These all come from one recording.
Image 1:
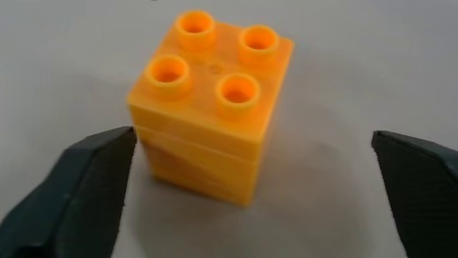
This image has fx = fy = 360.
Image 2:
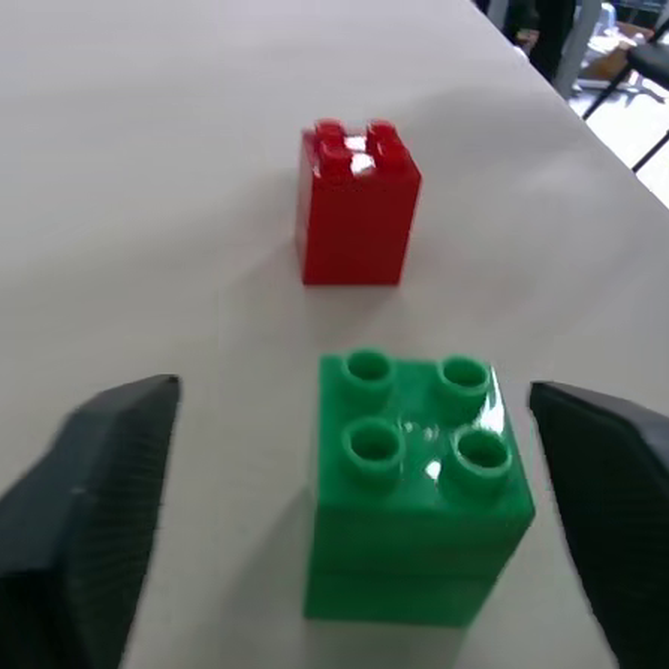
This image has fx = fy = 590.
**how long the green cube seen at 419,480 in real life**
Approximately 0.047 m.

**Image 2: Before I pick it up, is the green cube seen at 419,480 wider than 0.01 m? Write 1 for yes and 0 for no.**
1

